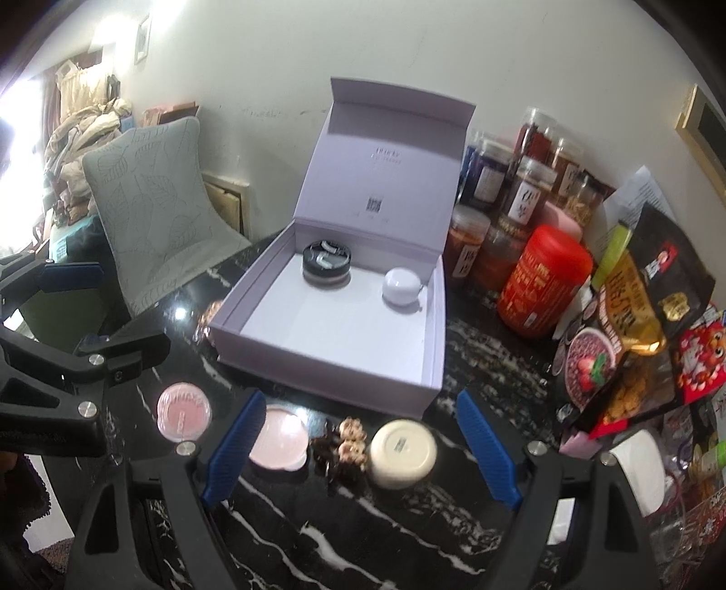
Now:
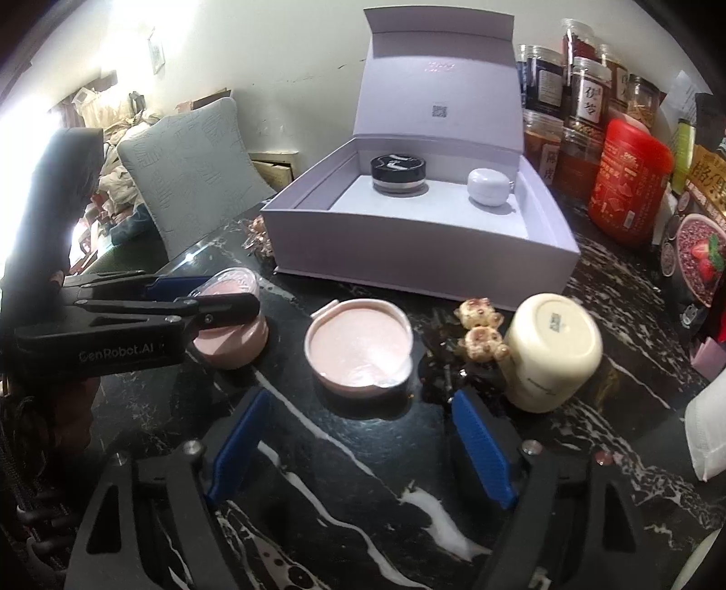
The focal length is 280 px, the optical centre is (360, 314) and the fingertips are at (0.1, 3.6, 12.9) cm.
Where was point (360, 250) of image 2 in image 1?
[279, 366]
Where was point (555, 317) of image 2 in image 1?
[401, 441]
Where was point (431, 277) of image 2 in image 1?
[330, 389]
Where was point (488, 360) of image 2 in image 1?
[352, 463]
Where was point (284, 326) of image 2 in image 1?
[223, 409]
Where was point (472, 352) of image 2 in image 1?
[341, 458]
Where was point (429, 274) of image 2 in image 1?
[328, 387]
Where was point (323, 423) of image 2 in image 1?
[252, 482]
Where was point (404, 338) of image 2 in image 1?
[303, 438]
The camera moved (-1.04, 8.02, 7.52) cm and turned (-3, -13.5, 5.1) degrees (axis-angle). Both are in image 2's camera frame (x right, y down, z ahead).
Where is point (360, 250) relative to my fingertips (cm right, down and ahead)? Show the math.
In image 1: (279, 366)
Lens distortion: small
Without the rotation = (279, 366) rotated by (3, 13.5, -5.1) degrees = (351, 353)
Disparity in y = 353 − 250 = 103 px
Pixels from centre = 353 − 314 = 39 px
Depth = (focal length × move down − pixels from centre × move ahead) / disparity = (280 × 8.02 − 39 × 7.52) / 103 = (2245.6 − 293.28) / 103 = 1952.32 / 103 = 19.0 cm
Right of the camera = (x − centre x) × depth / focal length = (360 − 360) × 19.0 / 280 = 0.0 cm
Down from the camera = (y − centre y) × depth / focal length = (250 − 314) × 19.0 / 280 = -4.3 cm
From the fingertips = (right, down, depth) − fingertips = (0.0, -4.3, 19.0) − (0.1, 3.6, 12.9) = (-0.1, -7.9, 6.1) cm
Would the fingertips close on that exact spot? no
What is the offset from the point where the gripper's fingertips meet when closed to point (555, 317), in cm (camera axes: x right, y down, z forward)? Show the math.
In image 1: (401, 441)
Lens distortion: too large to triangulate
Estimated depth ≈ 11.2 cm
Right of the camera ≈ 9.5 cm
Down from the camera ≈ 0.2 cm
From the fingertips = (right, down, depth) − fingertips = (9.5, 0.2, 11.2) − (0.1, 3.6, 12.9) = (9.4, -3.4, -1.7) cm
Would the fingertips close on that exact spot? no
